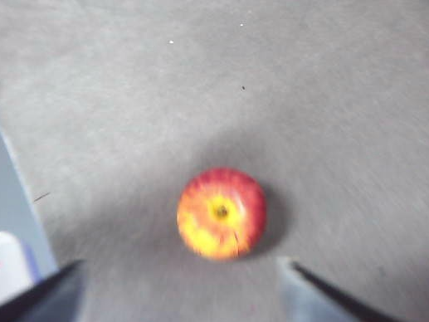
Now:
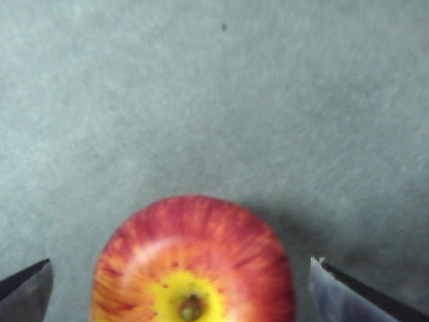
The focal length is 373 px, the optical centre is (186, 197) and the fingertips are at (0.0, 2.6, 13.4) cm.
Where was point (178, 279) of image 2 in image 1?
[217, 200]
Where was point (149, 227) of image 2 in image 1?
[207, 178]
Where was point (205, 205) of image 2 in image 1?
[230, 170]
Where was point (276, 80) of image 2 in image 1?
[269, 118]
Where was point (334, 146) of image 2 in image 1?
[297, 154]
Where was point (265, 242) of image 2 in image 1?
[255, 188]
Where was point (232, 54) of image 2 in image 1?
[247, 102]
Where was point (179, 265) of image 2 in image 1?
[219, 193]
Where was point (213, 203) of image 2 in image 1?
[234, 170]
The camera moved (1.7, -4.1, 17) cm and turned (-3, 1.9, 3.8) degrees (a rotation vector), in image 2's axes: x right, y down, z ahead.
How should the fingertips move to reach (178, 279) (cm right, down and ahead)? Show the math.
In image 1: (217, 200)
Lens distortion: small
Corrected for the turn = (217, 200) rotated by (3, -1.9, -3.8) degrees = (204, 179)
Parallax in y = 179 − 279 = -100 px
Pixels from centre = 179 − 197 = -18 px
Depth = (focal length × move down − pixels from centre × move ahead) ÷ parallax = (373 × (-4.1) − (-18) × 17) ÷ (-100) = (-1529.3 − (-306)) ÷ (-100) = -1223.3 ÷ (-100) = 12.2 cm
Right of the camera = (x − centre x) × depth ÷ focal length = (178 − 186) × 12.2 ÷ 373 = -0.3 cm
Down from the camera = (y − centre y) × depth ÷ focal length = (279 − 197) × 12.2 ÷ 373 = 2.7 cm
From the fingertips = (right, down, depth) − fingertips = (-0.3, 2.7, 12.2) − (0.0, 2.6, 13.4) = (-0.3, 0.1, -1.2) cm
If I closed now, would that point be between the fingertips? yes
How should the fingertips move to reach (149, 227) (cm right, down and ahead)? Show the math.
In image 1: (207, 178)
Lens distortion: small
Corrected for the turn = (207, 178) rotated by (3, -1.9, -3.8) degrees = (193, 157)
Parallax in y = 157 − 227 = -70 px
Pixels from centre = 157 − 197 = -40 px
Depth = (focal length × move down − pixels from centre × move ahead) ÷ parallax = (373 × (-4.1) − (-40) × 17) ÷ (-70) = (-1529.3 − (-680)) ÷ (-70) = -849.3 ÷ (-70) = 12.1 cm
Right of the camera = (x − centre x) × depth ÷ focal length = (149 − 186) × 12.1 ÷ 373 = -1.2 cm
Down from the camera = (y − centre y) × depth ÷ focal length = (227 − 197) × 12.1 ÷ 373 = 1.0 cm
From the fingertips = (right, down, depth) − fingertips = (-1.2, 1.0, 12.1) − (0.0, 2.6, 13.4) = (-1.2, -1.6, -1.3) cm
If I closed now, would that point be between the fingertips? no
